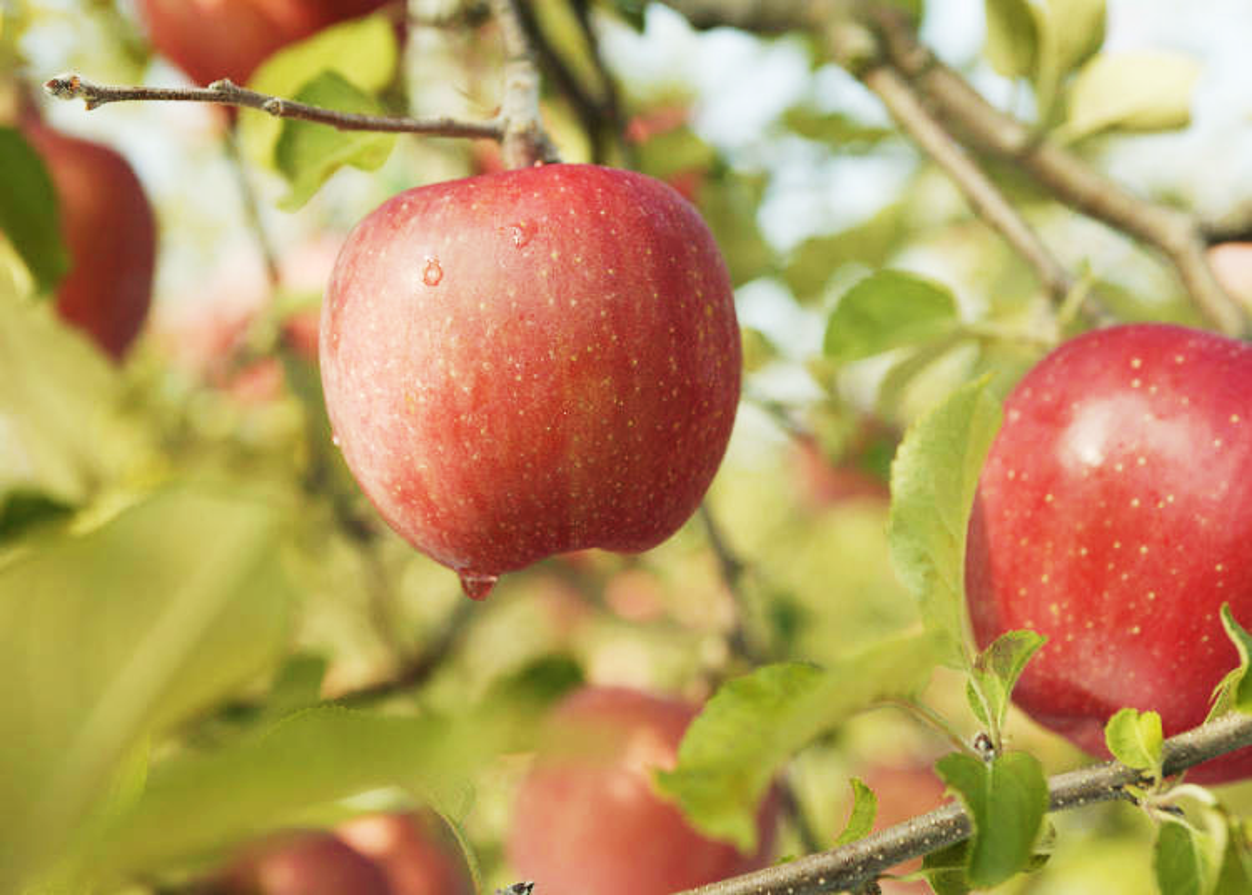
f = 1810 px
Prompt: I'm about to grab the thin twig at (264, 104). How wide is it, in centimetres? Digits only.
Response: 0.3

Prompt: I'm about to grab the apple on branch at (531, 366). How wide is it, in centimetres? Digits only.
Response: 8.8

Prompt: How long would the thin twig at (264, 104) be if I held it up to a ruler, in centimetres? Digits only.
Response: 9.1

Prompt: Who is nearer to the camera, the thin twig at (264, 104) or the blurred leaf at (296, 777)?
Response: blurred leaf

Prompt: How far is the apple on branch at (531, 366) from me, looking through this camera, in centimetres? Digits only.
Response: 37.7

